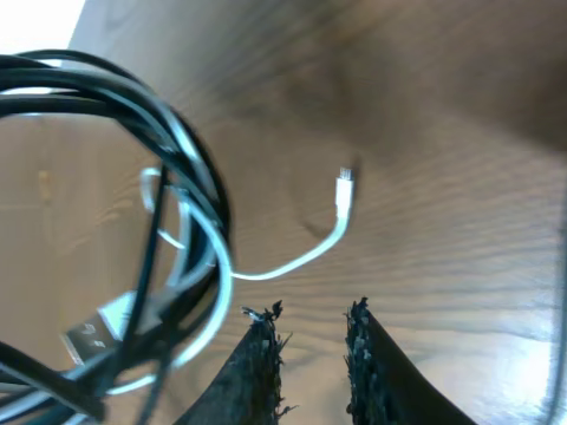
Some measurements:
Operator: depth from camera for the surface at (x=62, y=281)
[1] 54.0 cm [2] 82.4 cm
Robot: 2
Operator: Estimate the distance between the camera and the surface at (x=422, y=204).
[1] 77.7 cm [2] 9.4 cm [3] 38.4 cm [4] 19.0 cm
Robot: 4
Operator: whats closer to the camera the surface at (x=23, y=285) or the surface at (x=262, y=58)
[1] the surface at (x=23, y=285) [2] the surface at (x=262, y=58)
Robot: 2
